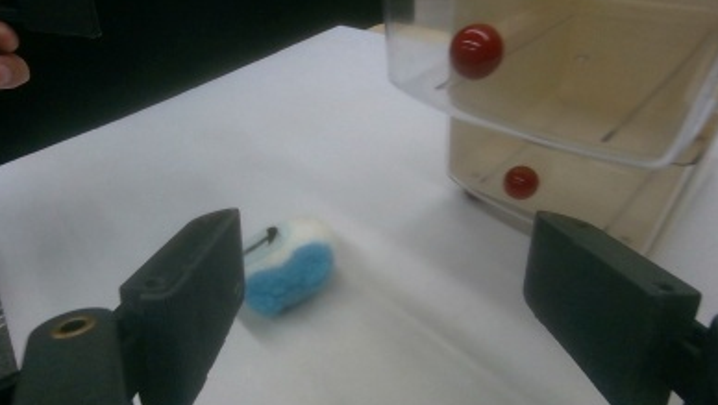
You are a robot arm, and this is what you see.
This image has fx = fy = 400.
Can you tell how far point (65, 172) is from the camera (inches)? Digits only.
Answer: 14.5
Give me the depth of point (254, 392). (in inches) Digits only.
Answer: 7.7
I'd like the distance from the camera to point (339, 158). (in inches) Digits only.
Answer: 13.7
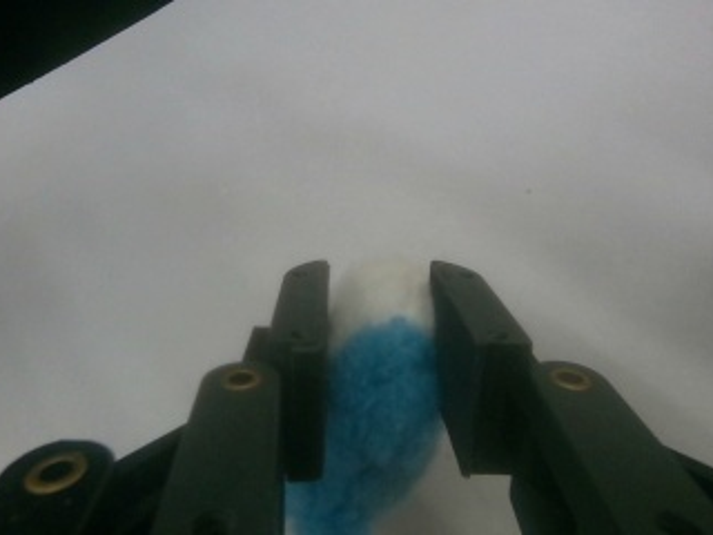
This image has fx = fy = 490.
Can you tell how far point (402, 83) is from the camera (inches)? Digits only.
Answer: 9.2
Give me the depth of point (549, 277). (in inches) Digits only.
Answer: 6.2
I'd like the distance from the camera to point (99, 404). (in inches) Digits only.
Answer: 6.3
